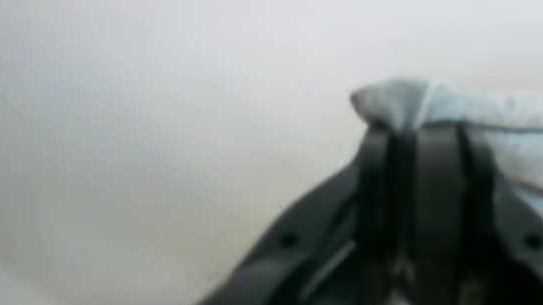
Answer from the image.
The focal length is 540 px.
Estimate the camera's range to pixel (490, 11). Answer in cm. 48.7 cm
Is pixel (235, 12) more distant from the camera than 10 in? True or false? true
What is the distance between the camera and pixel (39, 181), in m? 0.639 m
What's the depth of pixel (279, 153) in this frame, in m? 0.609 m
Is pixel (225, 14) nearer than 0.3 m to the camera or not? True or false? false
